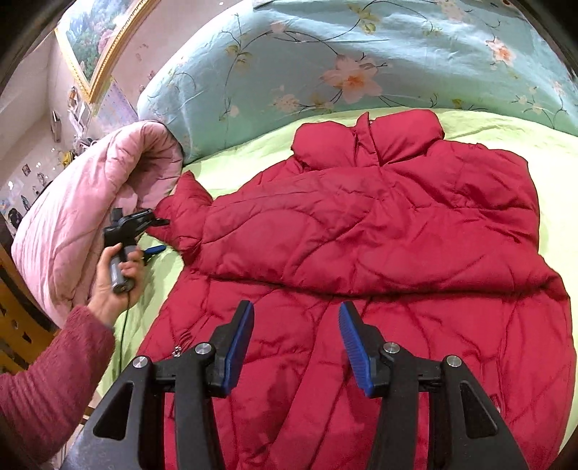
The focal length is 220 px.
> I need to know which is nearer the camera, the red padded jacket at pixel column 379, row 231 or the spot at pixel column 300, row 434.
Looks like the spot at pixel column 300, row 434.
> What is the true 3D distance from the spot at pixel column 427, row 285 to the red padded jacket at pixel column 379, row 231 in millimetres?
Close to 68 millimetres.
> Distance of the spot at pixel column 237, row 230 from the lens in millimetres?
Roughly 252 millimetres.
> Given the spot at pixel column 477, row 231 and the spot at pixel column 192, row 161, return the one farther from the camera.
The spot at pixel column 192, row 161 is deeper.
> If I'm looking through this camera, how far away is the spot at pixel column 117, row 123 in millimetres?
I'd say 847 millimetres.
> What's the distance from my viewpoint to the spot at pixel column 427, row 285 in millimetres?
The camera is 148 millimetres from the spot at pixel column 427, row 285.
